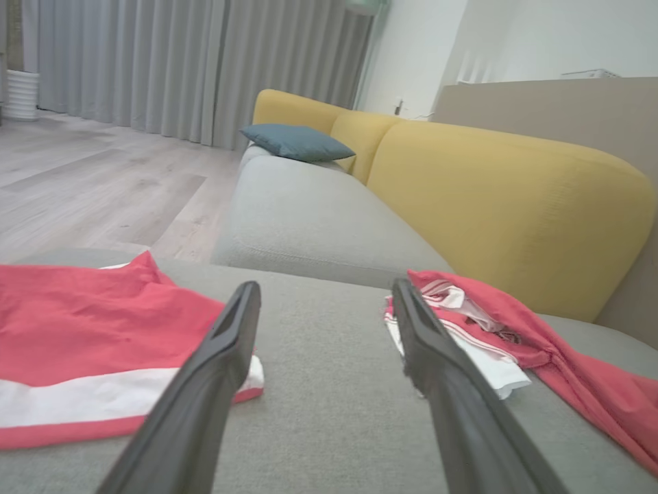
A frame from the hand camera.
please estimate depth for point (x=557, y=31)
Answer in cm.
The depth is 147.4 centimetres.
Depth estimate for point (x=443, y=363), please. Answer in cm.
About 7.3 centimetres from the camera.
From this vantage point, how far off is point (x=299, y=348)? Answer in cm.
It's 33.1 centimetres away.
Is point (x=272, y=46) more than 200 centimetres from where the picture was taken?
yep
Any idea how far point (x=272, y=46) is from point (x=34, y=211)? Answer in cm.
I'd say 287.1 centimetres.
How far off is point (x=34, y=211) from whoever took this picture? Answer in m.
Roughly 1.253 metres from the viewpoint.
